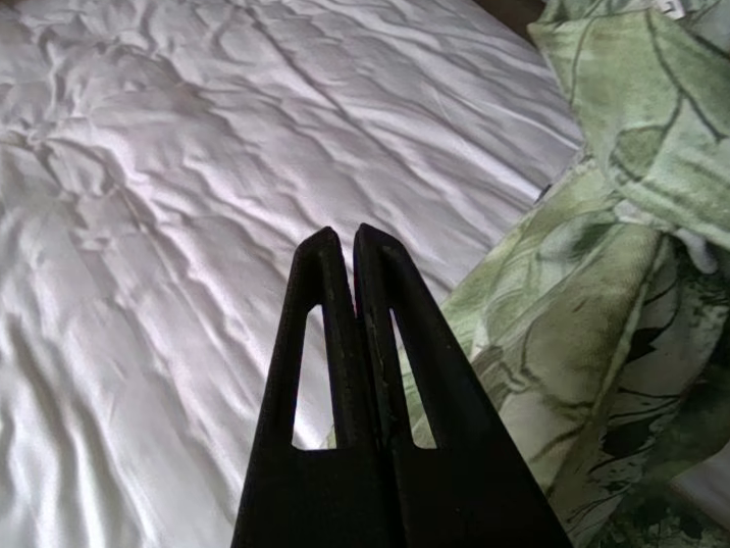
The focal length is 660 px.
point (x=14, y=51) depth: 0.702 metres.
point (x=702, y=497) z-depth: 0.499 metres.
point (x=354, y=101) / point (x=510, y=386) distance: 0.634 metres.
which farther point (x=510, y=386) or point (x=649, y=371): Point (x=649, y=371).
point (x=442, y=111) camera depth: 0.747 metres.
